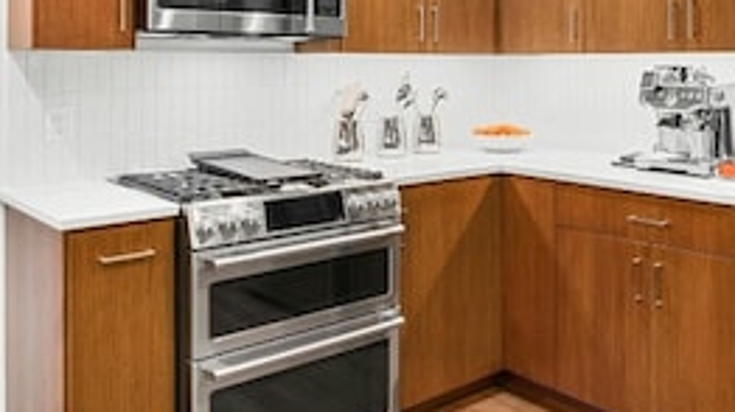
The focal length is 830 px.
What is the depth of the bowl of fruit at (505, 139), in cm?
373.2
